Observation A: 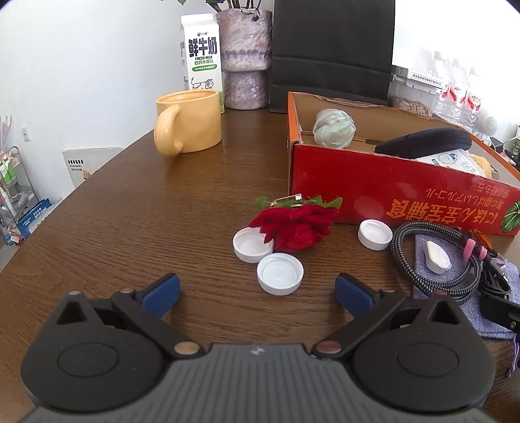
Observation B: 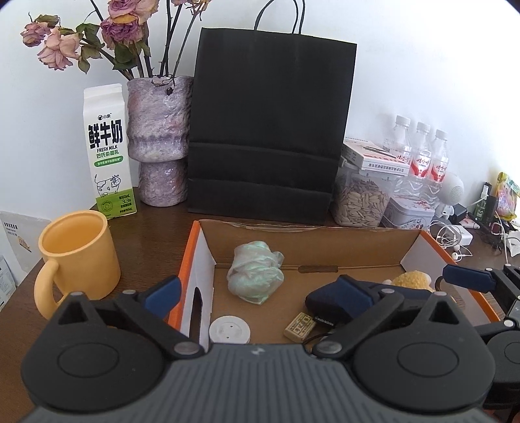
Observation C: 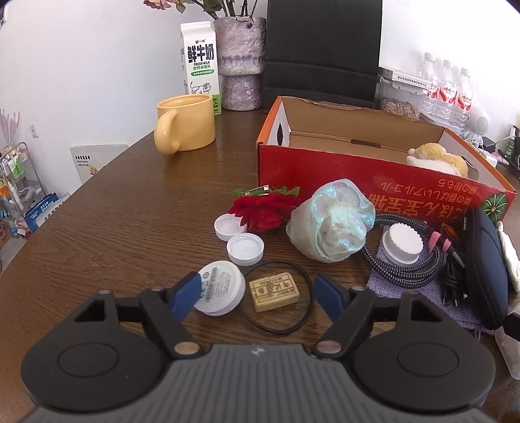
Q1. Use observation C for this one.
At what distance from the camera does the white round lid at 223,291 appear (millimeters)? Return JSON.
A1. {"answer_mm": 147}

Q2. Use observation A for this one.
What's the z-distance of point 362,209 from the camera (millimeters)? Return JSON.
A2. {"answer_mm": 191}

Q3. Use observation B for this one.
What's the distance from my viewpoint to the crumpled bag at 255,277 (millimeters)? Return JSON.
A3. {"answer_mm": 252}

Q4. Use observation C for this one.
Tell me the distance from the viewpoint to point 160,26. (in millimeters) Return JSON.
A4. {"answer_mm": 520}

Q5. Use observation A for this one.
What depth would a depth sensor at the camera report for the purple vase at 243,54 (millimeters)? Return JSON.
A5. {"answer_mm": 421}

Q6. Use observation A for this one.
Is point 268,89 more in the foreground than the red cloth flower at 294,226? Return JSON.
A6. {"answer": false}

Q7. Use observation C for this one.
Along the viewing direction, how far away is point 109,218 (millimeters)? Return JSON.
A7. {"answer_mm": 239}

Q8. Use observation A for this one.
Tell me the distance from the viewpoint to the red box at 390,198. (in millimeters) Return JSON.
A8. {"answer_mm": 180}

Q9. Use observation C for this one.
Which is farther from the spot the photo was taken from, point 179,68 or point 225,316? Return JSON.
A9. {"answer": "point 179,68"}

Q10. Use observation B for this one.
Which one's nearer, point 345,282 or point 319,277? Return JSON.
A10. {"answer": "point 345,282"}

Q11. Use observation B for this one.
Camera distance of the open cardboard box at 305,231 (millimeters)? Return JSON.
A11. {"answer_mm": 292}

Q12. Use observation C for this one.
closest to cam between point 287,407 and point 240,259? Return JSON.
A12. {"answer": "point 287,407"}

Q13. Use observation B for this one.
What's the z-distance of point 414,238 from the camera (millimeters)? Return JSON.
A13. {"answer_mm": 318}

